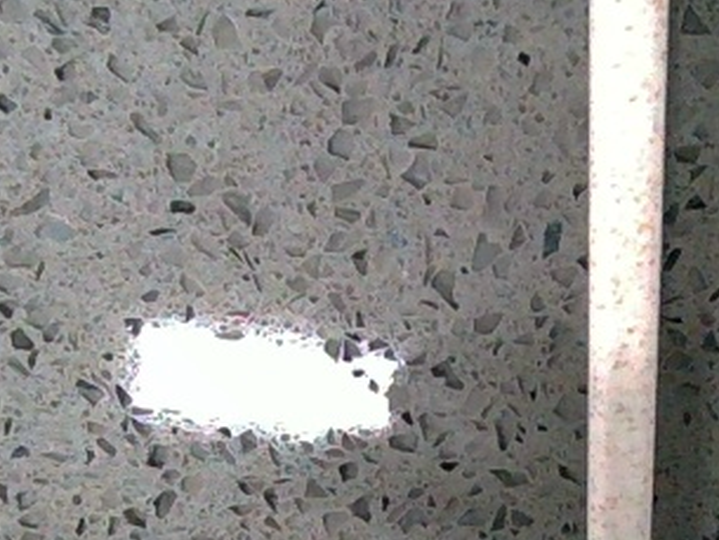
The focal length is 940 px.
Estimate the distance from the camera to point <387, 458>. I need it in inches. Format: JSON

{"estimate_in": 3.9}

Estimate the distance from the camera to point <213, 383>. I need it in inches. Format: JSON

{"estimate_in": 4.0}

Estimate the distance from the camera to point <510, 149>. I need it in inches. Format: JSON

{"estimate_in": 3.7}

Estimate the distance from the camera to point <413, 307>. I need it in inches. Format: JSON

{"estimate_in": 3.8}

Estimate the distance from the camera to point <599, 310>. I need it in inches. Format: JSON

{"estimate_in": 3.5}

Estimate the distance from the camera to point <689, 397>. I need it in inches. Format: JSON

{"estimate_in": 3.7}

